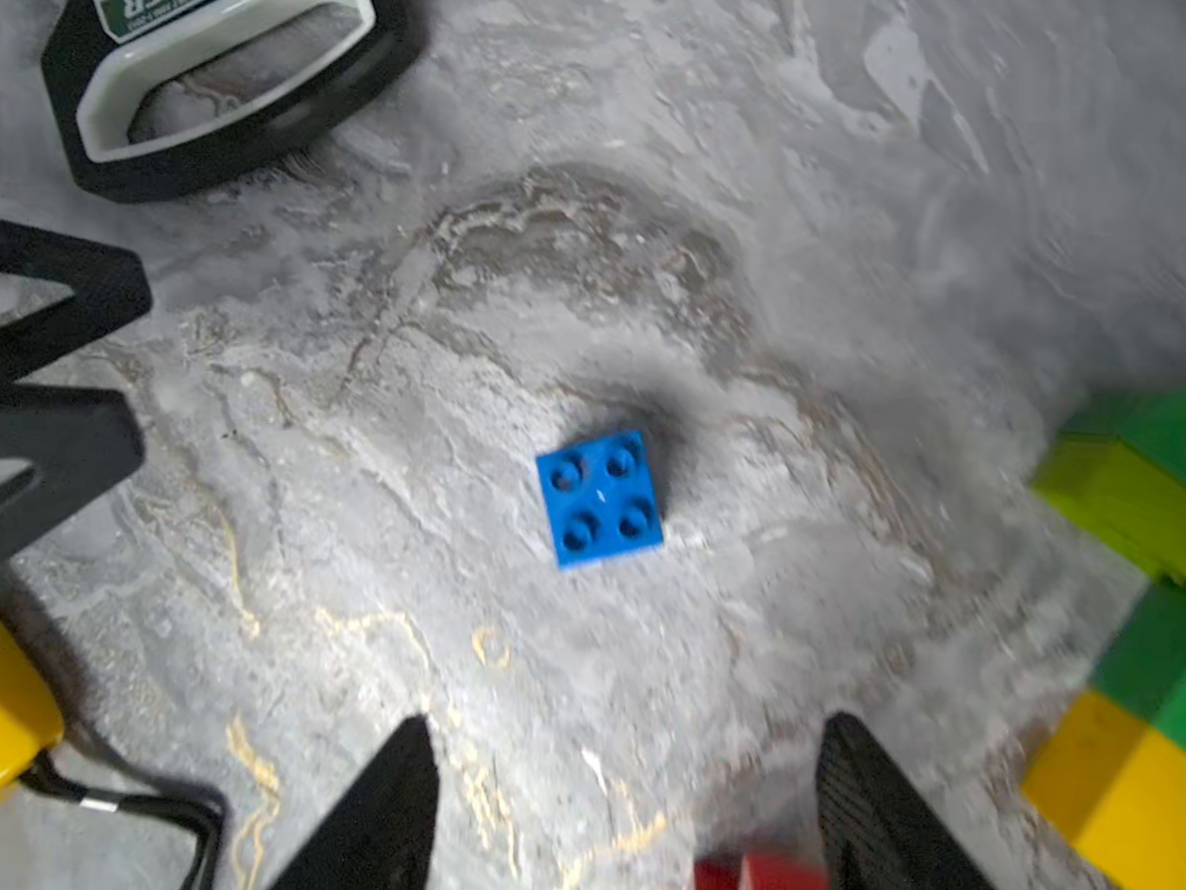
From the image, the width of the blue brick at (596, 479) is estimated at 3.1 centimetres.
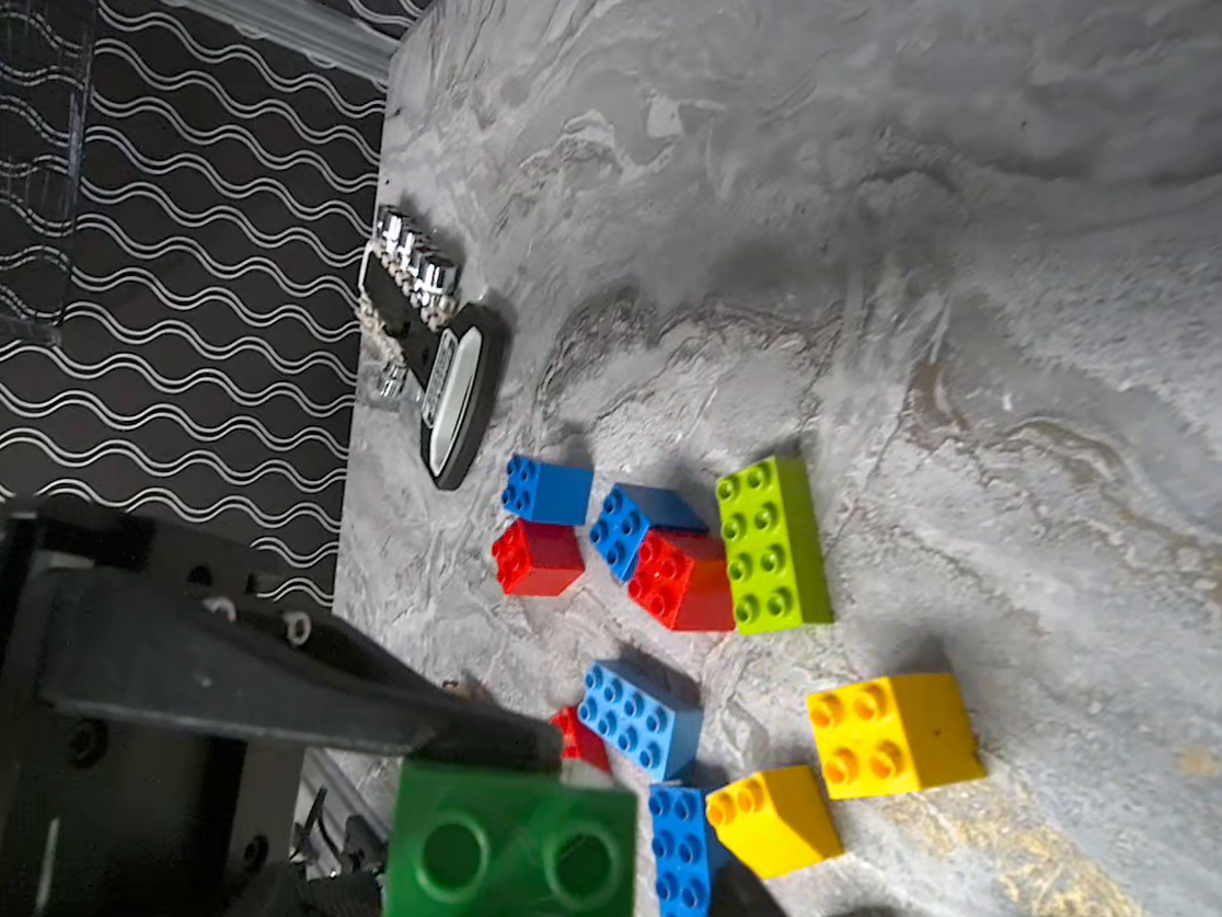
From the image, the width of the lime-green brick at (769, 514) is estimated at 3.7 centimetres.
